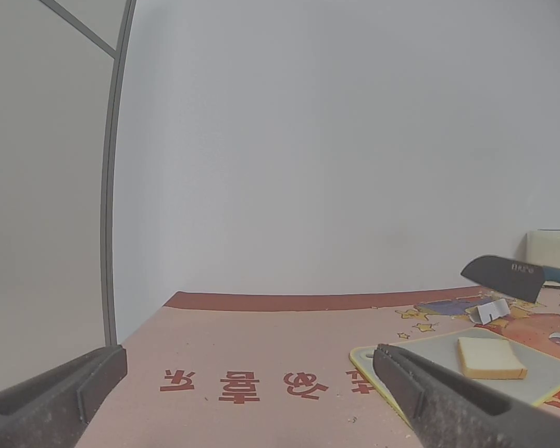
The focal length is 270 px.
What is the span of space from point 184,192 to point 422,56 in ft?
2.553

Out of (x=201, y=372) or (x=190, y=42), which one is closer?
(x=201, y=372)

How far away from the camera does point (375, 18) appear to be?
668 mm

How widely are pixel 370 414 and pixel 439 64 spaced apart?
89.4cm

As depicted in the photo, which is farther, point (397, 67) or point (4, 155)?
point (397, 67)

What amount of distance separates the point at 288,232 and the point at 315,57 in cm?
46.2

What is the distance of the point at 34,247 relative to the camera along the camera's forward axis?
0.197m

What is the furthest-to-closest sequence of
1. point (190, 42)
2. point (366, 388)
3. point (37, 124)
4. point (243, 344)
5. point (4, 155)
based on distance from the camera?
point (190, 42), point (243, 344), point (366, 388), point (37, 124), point (4, 155)

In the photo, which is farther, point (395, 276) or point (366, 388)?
point (395, 276)

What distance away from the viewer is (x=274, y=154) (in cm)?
64.1

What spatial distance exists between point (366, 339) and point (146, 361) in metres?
0.310

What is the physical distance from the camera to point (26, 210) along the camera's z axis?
18.7cm

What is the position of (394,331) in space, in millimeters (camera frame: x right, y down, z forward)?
(188, 173, 416)

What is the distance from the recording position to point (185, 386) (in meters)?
0.247

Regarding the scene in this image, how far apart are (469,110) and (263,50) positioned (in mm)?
623

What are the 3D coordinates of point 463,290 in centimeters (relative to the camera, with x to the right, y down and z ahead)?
(49.5, 17.6, 65.5)

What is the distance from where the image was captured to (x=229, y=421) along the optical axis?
0.668 ft

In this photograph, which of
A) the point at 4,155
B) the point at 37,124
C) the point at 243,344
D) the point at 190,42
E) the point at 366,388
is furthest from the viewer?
the point at 190,42

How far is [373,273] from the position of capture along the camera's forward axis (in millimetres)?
669

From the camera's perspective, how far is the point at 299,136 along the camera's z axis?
2.122ft

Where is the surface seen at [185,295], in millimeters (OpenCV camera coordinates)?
(-210, 163, 577)

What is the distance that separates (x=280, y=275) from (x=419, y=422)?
0.580 meters

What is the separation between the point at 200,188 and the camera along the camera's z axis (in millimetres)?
622
